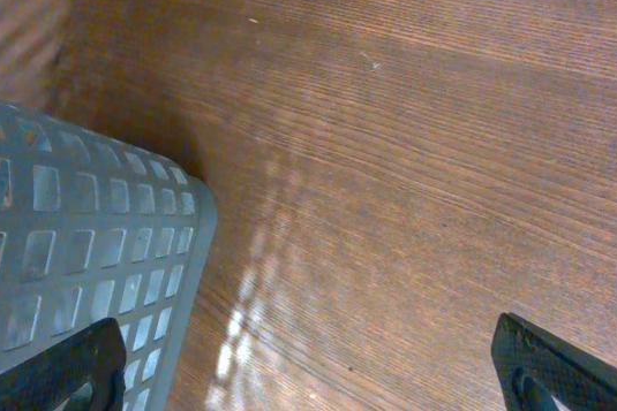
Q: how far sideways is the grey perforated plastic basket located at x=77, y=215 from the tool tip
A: Left by 12.3 centimetres.
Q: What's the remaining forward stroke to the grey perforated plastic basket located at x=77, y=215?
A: 10.3 centimetres.
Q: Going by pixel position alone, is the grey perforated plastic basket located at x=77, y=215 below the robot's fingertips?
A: No.
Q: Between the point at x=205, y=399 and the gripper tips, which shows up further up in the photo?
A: The gripper tips.
